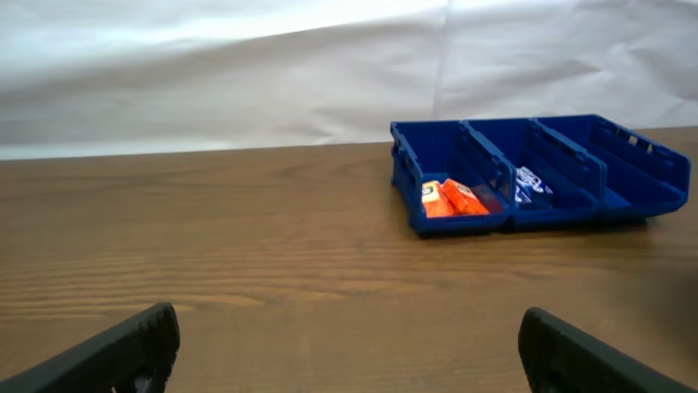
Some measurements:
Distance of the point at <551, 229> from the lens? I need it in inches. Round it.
About 16 in.
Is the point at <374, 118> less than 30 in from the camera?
Yes.
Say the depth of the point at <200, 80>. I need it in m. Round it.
About 0.54 m.
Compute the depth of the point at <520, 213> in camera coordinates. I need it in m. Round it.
About 0.37 m.
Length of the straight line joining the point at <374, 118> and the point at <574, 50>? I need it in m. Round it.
About 0.33 m.
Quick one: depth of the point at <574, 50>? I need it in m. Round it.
About 0.55 m.
